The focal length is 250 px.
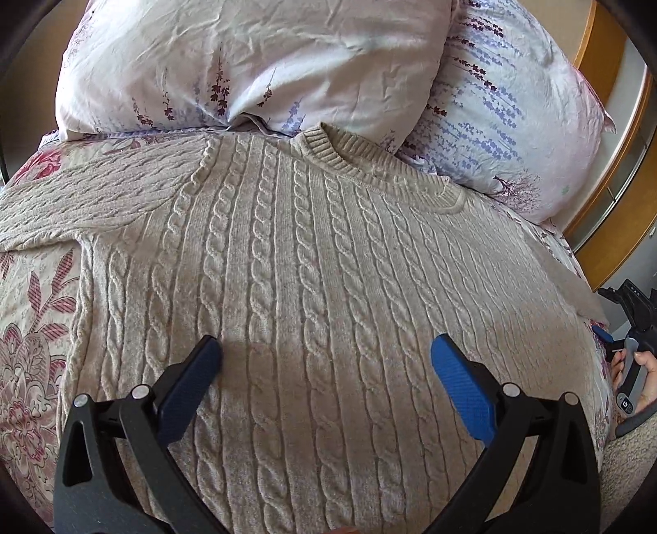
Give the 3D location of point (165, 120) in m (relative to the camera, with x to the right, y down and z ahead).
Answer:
(-0.185, -0.169, 0.207)

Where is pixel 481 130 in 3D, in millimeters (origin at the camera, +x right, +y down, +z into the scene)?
(212, -190, 260)

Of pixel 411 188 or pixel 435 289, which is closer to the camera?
pixel 435 289

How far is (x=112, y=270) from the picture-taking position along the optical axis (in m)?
0.100

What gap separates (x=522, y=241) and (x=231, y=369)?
37.5cm

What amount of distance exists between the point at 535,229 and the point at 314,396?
52.2cm

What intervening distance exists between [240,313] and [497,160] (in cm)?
37.9

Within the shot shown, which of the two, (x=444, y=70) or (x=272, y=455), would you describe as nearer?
(x=272, y=455)

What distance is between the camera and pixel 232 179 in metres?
0.188

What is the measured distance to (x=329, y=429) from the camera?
3.80 inches

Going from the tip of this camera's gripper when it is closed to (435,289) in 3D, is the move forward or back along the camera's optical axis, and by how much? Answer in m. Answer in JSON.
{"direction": "forward", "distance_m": 0.043}

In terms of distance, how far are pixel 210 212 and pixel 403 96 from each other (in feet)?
0.761

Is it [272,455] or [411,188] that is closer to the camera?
[272,455]

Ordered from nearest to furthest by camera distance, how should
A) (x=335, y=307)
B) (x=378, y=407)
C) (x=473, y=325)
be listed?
(x=378, y=407), (x=335, y=307), (x=473, y=325)

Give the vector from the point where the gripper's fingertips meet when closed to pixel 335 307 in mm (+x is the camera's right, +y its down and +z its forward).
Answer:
(5, -13, 8)

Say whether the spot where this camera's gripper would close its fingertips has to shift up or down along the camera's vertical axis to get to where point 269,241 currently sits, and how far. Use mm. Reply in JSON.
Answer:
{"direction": "up", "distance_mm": 52}

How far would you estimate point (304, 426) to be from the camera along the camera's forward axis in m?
0.095

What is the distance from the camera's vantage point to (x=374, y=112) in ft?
0.748

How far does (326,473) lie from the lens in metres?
0.083

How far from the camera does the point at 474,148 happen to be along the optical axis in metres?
0.281

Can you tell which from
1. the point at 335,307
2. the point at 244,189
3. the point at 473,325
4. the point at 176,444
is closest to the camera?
the point at 176,444

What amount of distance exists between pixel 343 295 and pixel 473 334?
10.2cm

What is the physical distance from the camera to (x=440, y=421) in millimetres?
109

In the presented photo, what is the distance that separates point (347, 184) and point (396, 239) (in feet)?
0.248

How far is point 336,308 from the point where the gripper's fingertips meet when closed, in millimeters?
16

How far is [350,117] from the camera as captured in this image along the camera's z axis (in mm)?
231

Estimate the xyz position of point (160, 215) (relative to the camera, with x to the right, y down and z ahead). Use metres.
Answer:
(-0.115, -0.037, 0.145)
